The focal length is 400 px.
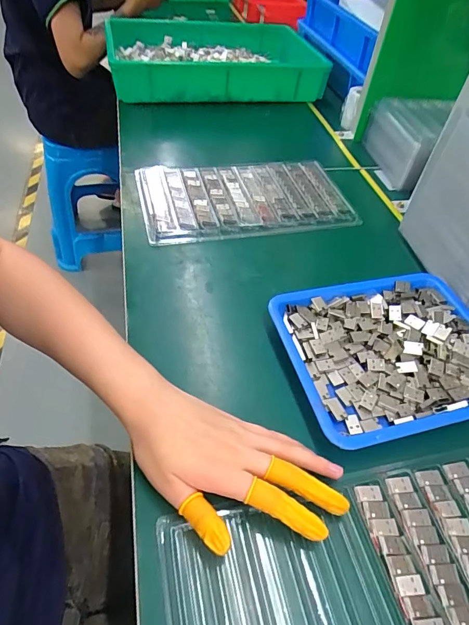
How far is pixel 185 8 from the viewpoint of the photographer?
1.26 meters

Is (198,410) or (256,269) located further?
(256,269)

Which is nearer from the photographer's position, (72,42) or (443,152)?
(443,152)

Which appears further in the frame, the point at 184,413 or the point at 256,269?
the point at 256,269

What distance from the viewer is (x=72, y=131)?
50.54 inches

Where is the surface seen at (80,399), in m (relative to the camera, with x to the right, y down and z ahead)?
(-0.505, 0.285, 1.319)

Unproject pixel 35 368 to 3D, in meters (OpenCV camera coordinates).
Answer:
(-0.646, 0.181, 1.299)

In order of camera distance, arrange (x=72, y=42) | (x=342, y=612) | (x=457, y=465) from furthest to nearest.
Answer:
(x=72, y=42) → (x=457, y=465) → (x=342, y=612)

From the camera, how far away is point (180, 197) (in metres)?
0.56

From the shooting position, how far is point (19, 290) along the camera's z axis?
360 millimetres

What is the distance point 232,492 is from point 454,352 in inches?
10.00

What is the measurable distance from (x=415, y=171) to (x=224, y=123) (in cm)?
39.9

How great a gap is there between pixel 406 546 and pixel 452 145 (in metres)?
0.43

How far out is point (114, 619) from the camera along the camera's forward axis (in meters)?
0.43

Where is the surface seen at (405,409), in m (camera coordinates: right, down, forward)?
(0.154, 0.088, 0.361)

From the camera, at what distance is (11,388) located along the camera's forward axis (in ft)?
4.14

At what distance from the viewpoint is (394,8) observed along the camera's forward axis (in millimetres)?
633

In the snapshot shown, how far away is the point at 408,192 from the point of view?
619mm

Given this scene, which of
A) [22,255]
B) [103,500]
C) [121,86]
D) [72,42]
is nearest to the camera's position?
[22,255]

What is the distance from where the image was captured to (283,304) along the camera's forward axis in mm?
420

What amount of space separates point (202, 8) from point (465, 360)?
4.483 ft

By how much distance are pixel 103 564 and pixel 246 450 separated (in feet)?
0.90

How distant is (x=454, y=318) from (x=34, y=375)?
1251mm
